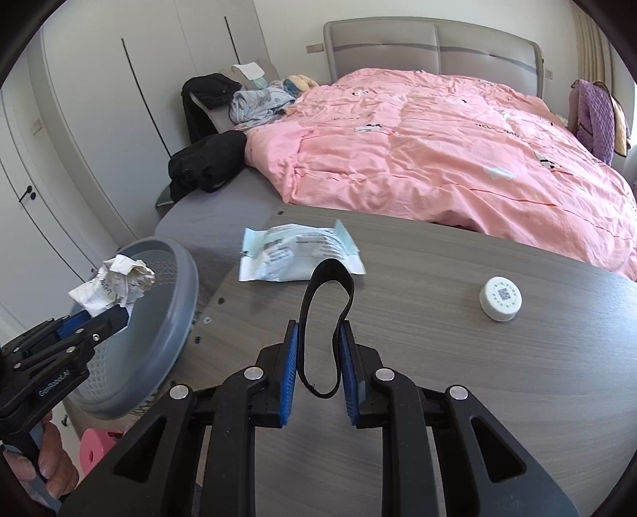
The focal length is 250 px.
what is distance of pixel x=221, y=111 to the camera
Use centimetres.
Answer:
124.5cm
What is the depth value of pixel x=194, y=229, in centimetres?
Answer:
58.2cm
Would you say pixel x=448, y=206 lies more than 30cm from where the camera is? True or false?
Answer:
true
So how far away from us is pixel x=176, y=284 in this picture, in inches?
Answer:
8.7in
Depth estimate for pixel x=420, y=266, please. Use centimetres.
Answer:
21.0cm
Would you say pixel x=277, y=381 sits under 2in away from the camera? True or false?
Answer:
false
